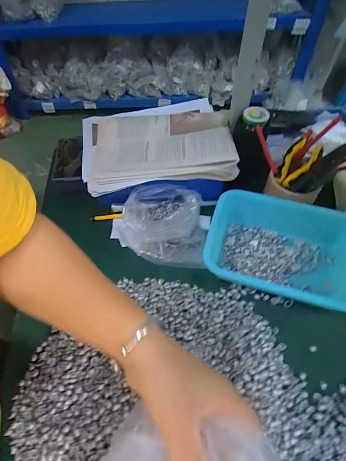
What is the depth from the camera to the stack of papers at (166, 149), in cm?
62.7
